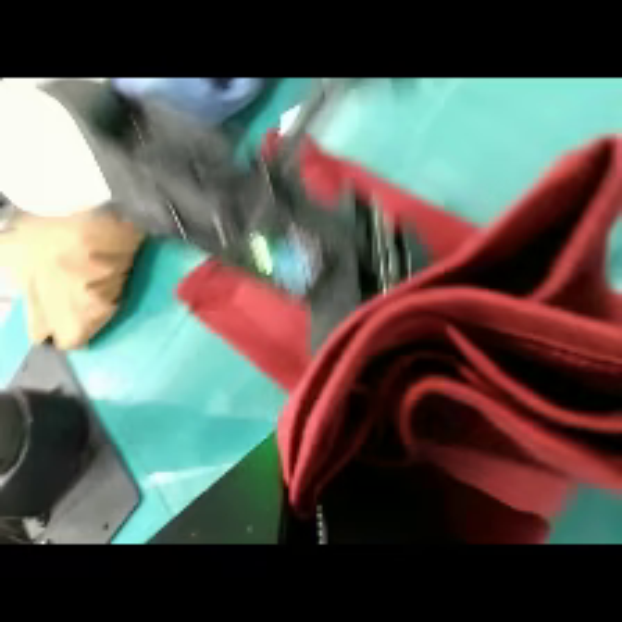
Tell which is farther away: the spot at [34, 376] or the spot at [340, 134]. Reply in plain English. Of the spot at [34, 376] and the spot at [340, 134], the more remote from the camera is the spot at [34, 376].
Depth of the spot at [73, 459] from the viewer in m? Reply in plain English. The distance from the camera to the spot at [73, 459] comes out to 0.692 meters.
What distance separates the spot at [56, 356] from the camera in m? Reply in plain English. Seen from the camera, the spot at [56, 356] lies at a depth of 0.753 meters.
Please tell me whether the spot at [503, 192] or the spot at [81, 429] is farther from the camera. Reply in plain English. Comparing how far the spot at [503, 192] and the spot at [81, 429] are from the camera, the farther is the spot at [81, 429].
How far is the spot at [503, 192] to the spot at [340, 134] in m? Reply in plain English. A straight line from the spot at [503, 192] to the spot at [340, 134] would be 0.159 meters long.
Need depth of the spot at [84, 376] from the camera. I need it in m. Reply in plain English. Measured from the camera, the spot at [84, 376] is 0.718 meters away.
